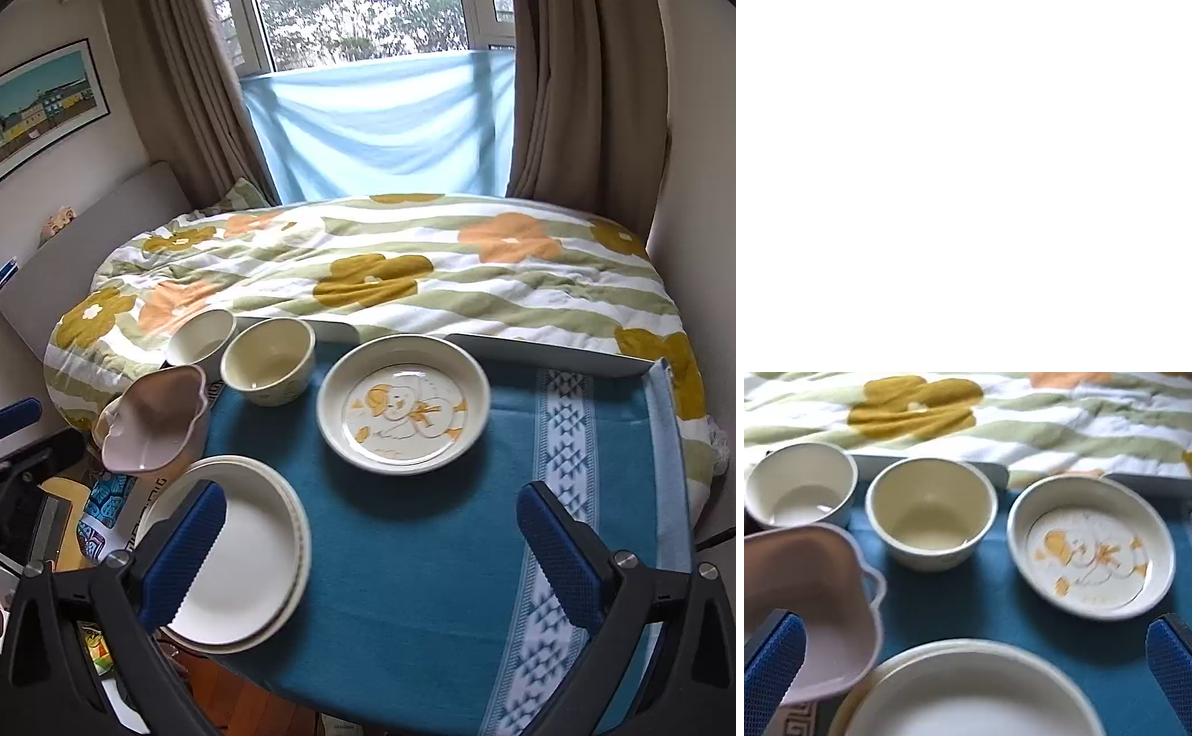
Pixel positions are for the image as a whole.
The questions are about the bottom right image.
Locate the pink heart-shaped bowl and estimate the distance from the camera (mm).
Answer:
[787, 597], 332 mm

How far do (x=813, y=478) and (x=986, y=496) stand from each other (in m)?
0.181

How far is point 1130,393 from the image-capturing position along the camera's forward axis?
2.961 feet

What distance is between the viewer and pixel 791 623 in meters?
0.105

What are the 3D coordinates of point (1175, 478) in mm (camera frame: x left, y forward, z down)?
(-244, 429, -83)

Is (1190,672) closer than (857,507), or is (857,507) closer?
(1190,672)

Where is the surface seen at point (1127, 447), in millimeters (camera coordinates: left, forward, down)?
(-331, 778, -214)

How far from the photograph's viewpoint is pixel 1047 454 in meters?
0.732

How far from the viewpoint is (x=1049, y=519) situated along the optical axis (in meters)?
0.413

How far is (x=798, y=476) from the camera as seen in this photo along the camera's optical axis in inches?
15.24

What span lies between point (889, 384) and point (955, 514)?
55.1cm

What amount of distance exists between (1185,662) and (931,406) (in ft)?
2.586

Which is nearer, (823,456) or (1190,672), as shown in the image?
(1190,672)

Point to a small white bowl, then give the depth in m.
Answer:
[800,492], 0.392 m

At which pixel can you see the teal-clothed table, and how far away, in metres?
[1135,662], 0.334 metres

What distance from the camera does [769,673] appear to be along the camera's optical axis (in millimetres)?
90

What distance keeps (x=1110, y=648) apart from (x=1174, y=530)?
0.591 ft

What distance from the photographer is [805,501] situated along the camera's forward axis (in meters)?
0.394

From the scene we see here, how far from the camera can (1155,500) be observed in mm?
446

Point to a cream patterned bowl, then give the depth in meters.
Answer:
(1092, 548), 0.398 meters

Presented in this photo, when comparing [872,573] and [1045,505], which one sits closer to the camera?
[872,573]
